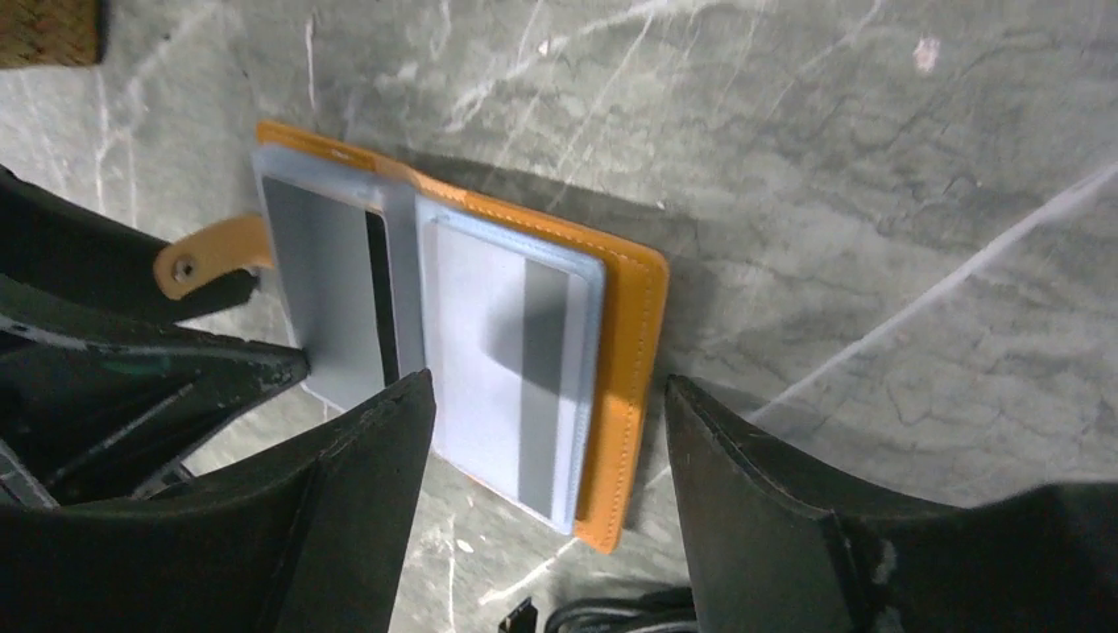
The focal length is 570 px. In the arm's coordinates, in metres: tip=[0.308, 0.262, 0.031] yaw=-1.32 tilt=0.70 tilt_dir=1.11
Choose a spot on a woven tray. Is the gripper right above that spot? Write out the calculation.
Woven tray: pixel (48, 27)
Going straight down, the gripper lands at: (558, 377)
Offset right in the picture ~ -0.224 m
Offset up in the picture ~ 0.087 m
Picture right, in the arm's axes = (cos(yaw), sin(yaw)) = (cos(-1.32), sin(-1.32)) = (0.248, -0.969)
Picture up, in the arm's axes = (-sin(yaw), cos(yaw)) = (0.969, 0.248)
Move = offset right * picture right + offset up * picture up = -0.224 * (0.248, -0.969) + 0.087 * (0.969, 0.248) = (0.029, 0.239) m
New position = tip + move = (0.308, 0.262) + (0.029, 0.239) = (0.337, 0.501) m
Length of the move = sqrt(0.029**2 + 0.239**2) = 0.241 m
Lined up (within 0.02 m)? 0.241 >= 0.02, so no
